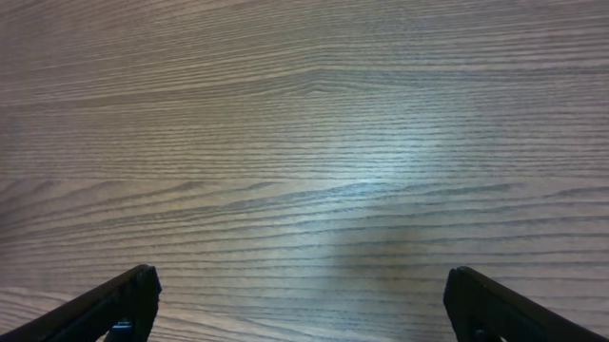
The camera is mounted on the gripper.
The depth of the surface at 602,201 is 8 inches.
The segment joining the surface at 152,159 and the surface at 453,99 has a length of 11 inches.
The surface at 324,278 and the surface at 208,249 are 4 inches apart.
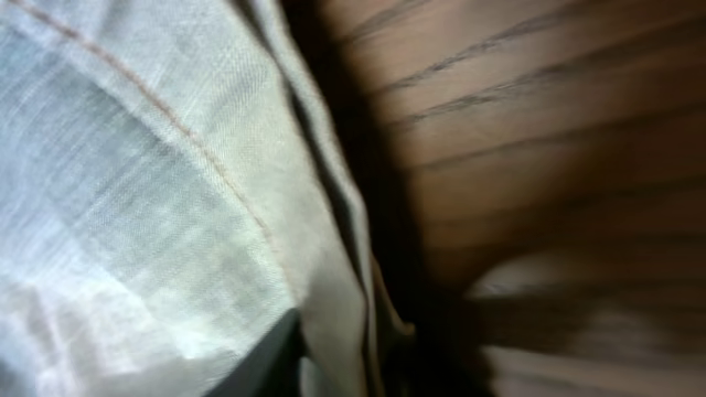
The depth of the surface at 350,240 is 3 inches.
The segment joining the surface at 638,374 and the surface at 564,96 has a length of 2 inches.
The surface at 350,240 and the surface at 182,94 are 2 inches apart.
